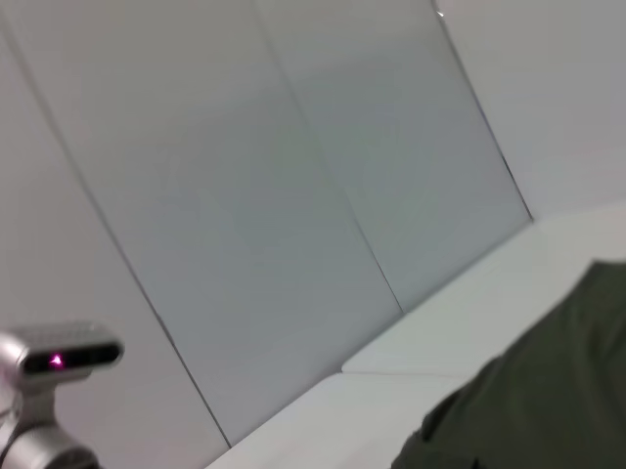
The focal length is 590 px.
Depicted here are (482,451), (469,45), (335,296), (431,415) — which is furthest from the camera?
(469,45)

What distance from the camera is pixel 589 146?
1.113 m

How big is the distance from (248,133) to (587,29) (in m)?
0.604

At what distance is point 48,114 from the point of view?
85.4cm

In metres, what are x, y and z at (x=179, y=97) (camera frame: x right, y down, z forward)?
(-0.223, -0.223, 0.954)

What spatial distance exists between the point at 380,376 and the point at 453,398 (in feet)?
0.708

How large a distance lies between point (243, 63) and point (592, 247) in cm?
64.3

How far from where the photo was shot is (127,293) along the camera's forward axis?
0.873 m

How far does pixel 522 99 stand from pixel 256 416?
78.5 centimetres

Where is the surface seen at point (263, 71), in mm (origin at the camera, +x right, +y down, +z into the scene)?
(-96, -286, 1034)

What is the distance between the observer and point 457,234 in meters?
1.193

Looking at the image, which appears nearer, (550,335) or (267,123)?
(550,335)

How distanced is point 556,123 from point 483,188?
0.187 meters

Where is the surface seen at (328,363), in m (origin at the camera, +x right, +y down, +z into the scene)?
(0.016, 0.218, 1.011)

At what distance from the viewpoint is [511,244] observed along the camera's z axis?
1204 mm

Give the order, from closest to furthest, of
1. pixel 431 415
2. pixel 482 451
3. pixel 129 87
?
pixel 482 451
pixel 431 415
pixel 129 87

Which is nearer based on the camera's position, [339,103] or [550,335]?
[550,335]

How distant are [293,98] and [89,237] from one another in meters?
0.427

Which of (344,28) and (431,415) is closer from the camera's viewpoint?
(431,415)

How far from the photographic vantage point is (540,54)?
1.108 m

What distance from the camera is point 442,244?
1.171 meters

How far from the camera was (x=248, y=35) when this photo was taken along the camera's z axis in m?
1.030

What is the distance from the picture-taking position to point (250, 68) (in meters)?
1.023
